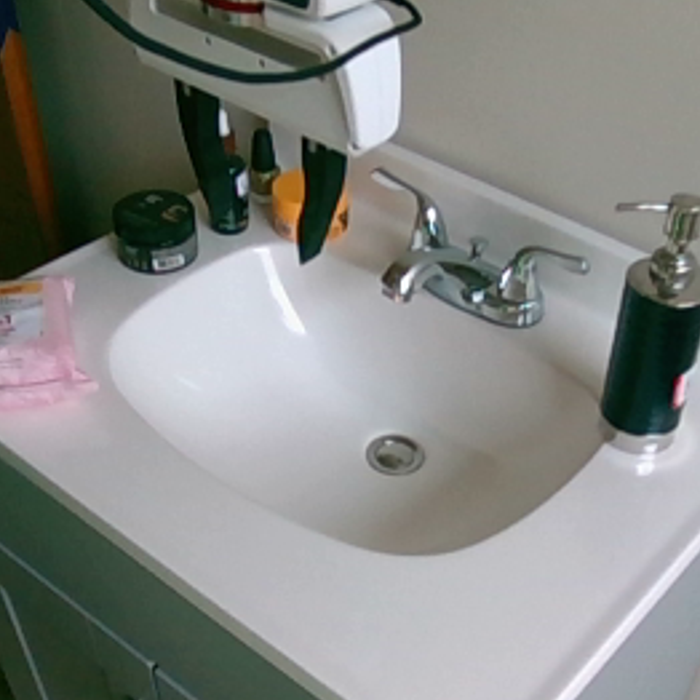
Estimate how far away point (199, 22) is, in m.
0.62
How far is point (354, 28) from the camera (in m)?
0.56
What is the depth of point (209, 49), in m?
0.63
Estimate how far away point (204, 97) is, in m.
0.67
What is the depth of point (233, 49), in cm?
61.8
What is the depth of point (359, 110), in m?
0.58
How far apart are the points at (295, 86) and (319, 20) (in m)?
0.05
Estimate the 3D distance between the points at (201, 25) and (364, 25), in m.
0.12
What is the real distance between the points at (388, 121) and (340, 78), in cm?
4.3
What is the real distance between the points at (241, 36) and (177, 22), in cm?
5.5
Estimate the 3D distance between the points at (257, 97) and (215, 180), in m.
0.10
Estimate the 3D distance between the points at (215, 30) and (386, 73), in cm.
11.5
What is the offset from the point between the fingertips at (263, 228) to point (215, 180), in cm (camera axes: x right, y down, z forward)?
-3.3, -3.2, -0.2
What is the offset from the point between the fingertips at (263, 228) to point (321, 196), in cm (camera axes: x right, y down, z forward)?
4.5, -0.6, -5.6
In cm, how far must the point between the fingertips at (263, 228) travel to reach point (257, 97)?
10.8
